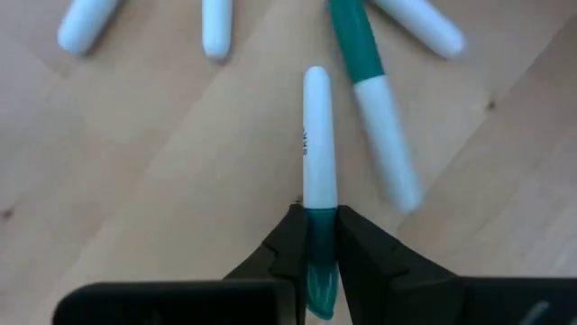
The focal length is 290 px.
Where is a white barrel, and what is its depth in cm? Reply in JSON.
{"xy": [319, 171], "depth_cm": 9.5}
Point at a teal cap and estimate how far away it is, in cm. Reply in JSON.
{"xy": [352, 26], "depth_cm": 9.7}
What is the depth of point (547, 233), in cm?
11.4
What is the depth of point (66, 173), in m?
0.11
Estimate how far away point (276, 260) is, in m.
0.07
